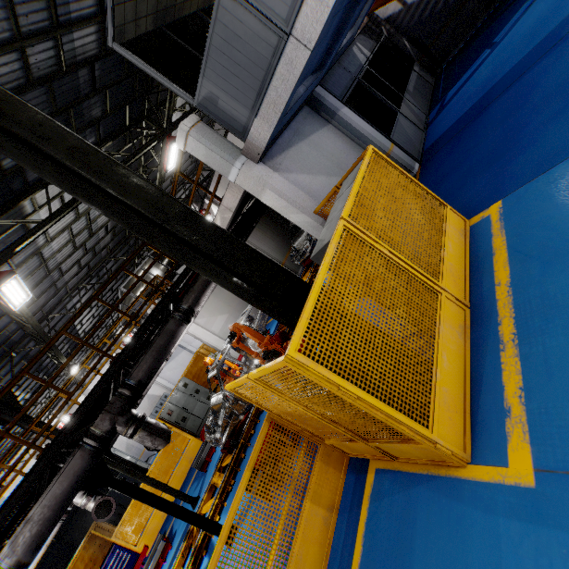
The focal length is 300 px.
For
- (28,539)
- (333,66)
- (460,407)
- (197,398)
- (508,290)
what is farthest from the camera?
(197,398)

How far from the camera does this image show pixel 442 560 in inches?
110

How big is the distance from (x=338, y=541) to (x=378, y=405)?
8.17ft

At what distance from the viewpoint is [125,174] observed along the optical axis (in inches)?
118

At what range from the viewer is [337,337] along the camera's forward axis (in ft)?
9.83

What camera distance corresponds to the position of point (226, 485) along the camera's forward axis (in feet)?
26.3

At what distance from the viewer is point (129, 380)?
635 centimetres

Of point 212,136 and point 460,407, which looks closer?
point 460,407

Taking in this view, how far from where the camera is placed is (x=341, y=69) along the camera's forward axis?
9.37 m

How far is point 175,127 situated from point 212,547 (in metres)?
13.7

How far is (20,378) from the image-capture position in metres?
6.03

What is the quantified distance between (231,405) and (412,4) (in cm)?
1670

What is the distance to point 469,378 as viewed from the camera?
355cm

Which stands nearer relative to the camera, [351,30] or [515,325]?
[515,325]

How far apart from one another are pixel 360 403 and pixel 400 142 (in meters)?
8.77

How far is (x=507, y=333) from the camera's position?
346cm

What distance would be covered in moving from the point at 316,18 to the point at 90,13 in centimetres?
660

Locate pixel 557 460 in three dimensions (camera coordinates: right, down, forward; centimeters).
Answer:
(225, 144, 246)

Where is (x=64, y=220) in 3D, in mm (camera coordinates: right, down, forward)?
(-8181, -2382, 10953)

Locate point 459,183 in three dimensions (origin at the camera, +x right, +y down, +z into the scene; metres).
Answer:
(3.73, -2.15, 6.28)

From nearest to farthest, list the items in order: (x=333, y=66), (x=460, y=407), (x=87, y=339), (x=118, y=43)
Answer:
(x=460, y=407) < (x=118, y=43) < (x=87, y=339) < (x=333, y=66)

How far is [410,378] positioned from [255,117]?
5074mm

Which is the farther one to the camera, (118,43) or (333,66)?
(333,66)
